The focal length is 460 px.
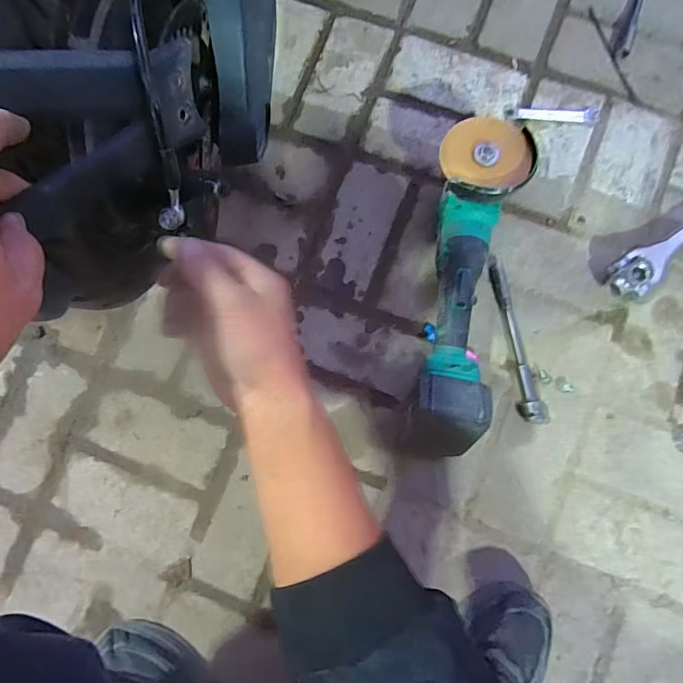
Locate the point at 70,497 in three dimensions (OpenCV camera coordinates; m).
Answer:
(-0.351, 0.202, 0.554)

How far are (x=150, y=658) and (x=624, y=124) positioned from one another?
0.888 meters

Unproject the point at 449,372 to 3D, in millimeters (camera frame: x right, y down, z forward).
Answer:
(109, 34, 508)

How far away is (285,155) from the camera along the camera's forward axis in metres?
0.635

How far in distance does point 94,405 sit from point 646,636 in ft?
2.387

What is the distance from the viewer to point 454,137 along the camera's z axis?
0.559 metres

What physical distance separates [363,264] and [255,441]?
1.244ft

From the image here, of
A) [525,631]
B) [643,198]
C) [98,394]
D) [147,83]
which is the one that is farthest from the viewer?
[643,198]

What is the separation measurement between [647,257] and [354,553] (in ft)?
1.793

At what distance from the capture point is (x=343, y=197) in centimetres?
63.2

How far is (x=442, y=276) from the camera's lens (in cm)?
57.1

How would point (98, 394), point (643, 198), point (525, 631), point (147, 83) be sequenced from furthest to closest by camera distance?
point (643, 198), point (98, 394), point (525, 631), point (147, 83)

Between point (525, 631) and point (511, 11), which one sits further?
point (511, 11)

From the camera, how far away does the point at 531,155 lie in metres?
0.556

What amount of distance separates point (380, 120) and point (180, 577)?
0.654 meters

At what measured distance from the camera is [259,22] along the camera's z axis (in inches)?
14.24

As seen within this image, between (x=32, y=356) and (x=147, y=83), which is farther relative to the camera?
(x=32, y=356)

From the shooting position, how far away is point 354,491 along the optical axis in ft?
0.935

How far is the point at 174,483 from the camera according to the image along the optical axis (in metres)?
0.565

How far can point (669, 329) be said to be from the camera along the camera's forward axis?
0.637 metres

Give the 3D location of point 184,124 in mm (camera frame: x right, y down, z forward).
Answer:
(-107, -145, 303)

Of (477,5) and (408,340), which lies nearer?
(408,340)

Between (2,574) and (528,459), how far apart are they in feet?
2.218
